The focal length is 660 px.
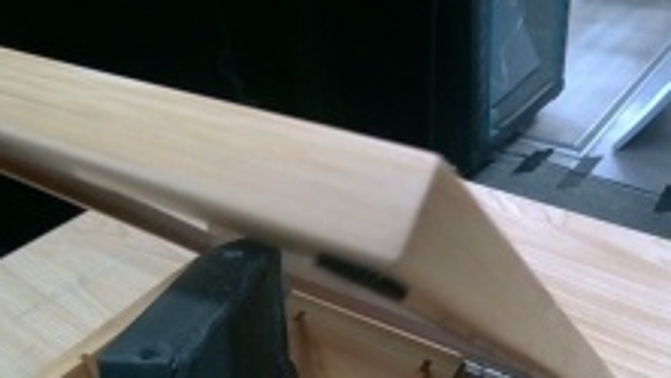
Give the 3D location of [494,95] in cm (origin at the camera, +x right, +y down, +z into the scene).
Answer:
(43.6, -25.7, 176.9)

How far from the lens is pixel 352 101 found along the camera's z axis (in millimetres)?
1578

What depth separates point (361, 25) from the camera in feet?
4.81

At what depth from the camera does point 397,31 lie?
1447 millimetres

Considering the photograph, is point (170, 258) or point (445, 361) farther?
point (170, 258)

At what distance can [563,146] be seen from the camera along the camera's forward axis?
195.7 cm

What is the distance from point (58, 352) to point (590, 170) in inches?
65.33

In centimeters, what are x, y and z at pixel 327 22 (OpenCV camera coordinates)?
(-0.9, -36.1, 148.6)

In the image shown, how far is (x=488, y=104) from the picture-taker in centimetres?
163.7

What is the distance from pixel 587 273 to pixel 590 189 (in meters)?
1.41

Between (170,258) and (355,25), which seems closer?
(170,258)

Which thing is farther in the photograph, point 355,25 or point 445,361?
point 355,25

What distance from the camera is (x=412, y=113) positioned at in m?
1.55

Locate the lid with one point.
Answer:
(191, 155)

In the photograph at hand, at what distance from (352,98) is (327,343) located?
1.28m

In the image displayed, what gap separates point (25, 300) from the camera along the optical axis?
0.49 metres

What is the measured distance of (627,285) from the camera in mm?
416

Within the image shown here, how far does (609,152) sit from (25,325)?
177.1 cm
